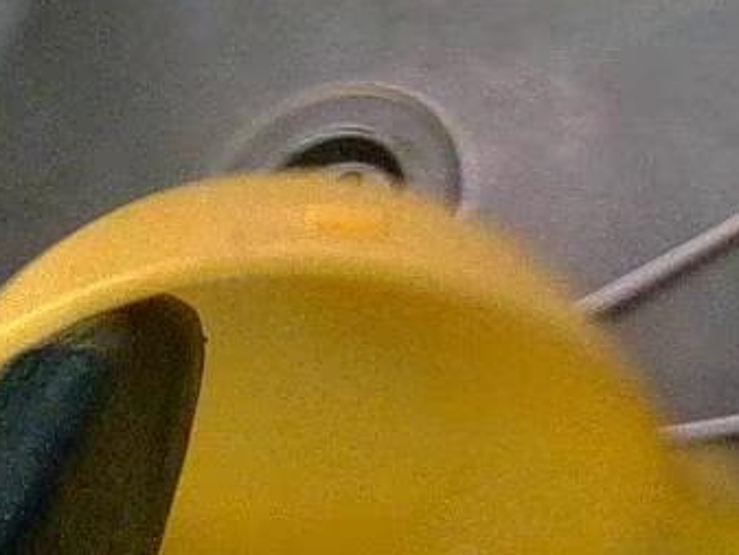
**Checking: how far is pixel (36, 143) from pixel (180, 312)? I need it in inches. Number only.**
10.4

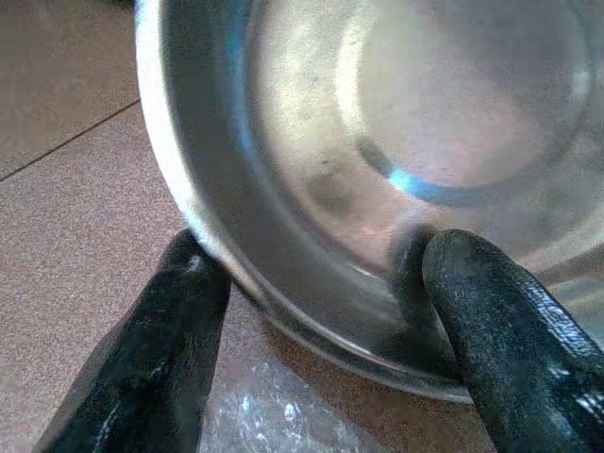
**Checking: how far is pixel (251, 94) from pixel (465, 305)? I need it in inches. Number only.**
2.9

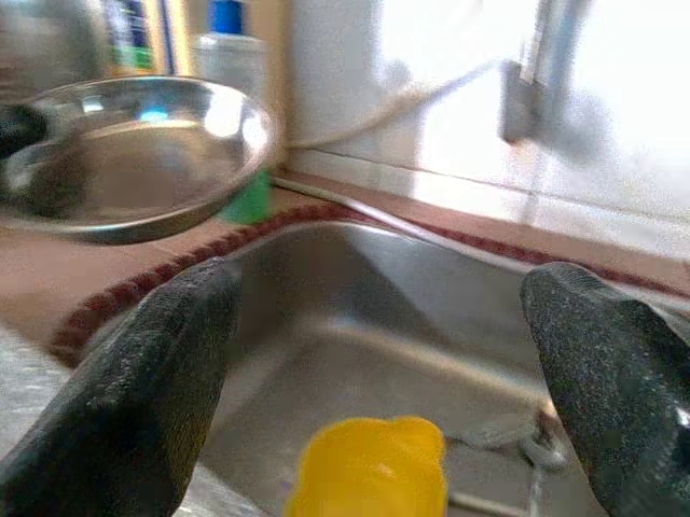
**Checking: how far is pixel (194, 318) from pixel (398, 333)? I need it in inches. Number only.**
17.0

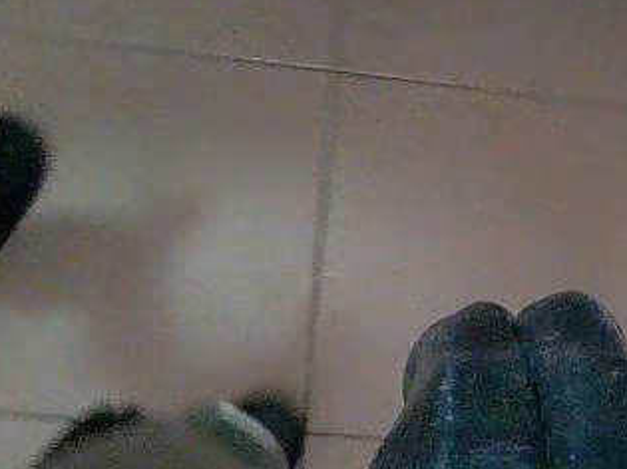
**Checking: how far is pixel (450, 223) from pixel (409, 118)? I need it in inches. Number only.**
3.6

